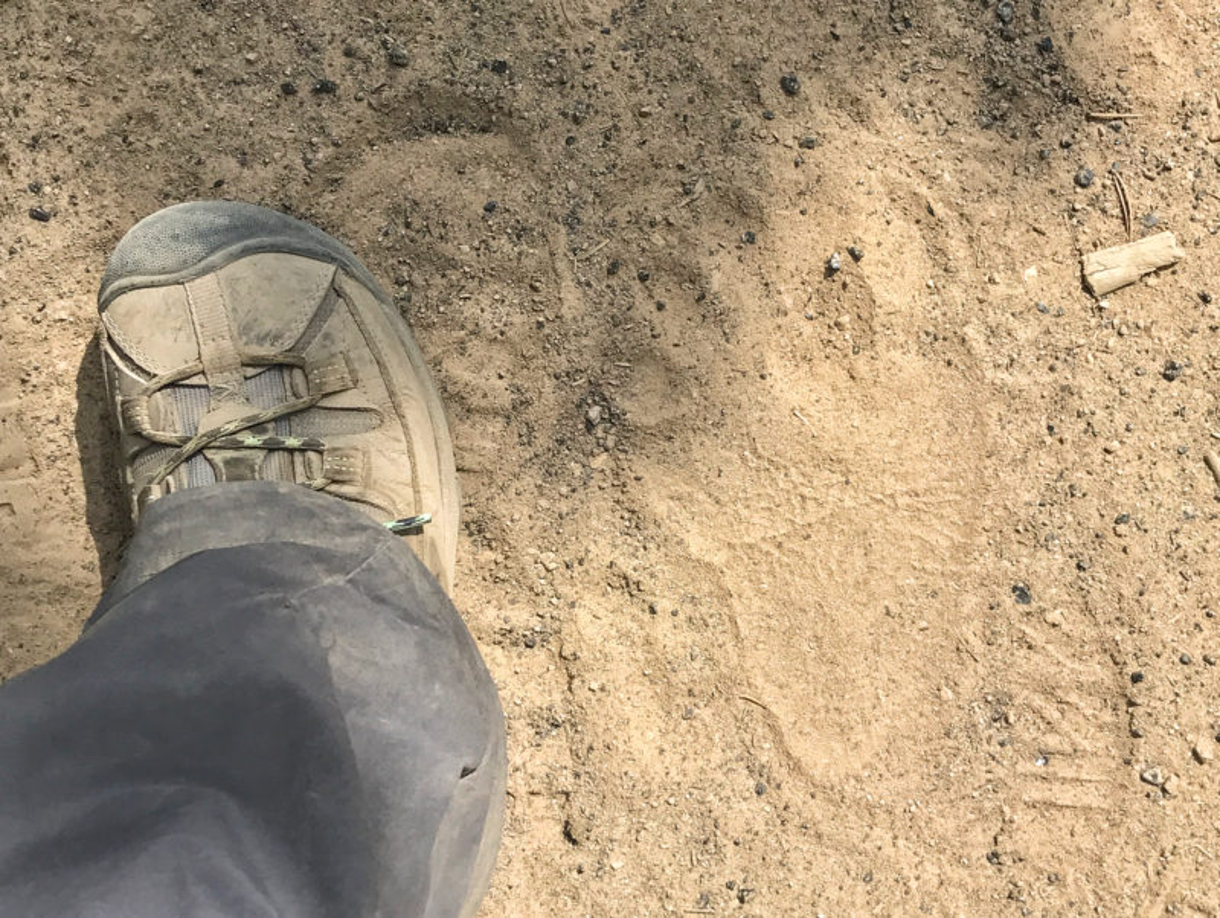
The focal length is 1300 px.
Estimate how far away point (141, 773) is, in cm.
31.2
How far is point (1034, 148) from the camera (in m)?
0.456
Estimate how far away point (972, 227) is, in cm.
45.2
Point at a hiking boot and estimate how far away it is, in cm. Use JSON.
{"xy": [272, 372], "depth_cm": 43.2}
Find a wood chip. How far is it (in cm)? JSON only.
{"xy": [1129, 263], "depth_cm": 45.3}
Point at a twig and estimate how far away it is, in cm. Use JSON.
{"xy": [1123, 202], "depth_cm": 45.6}
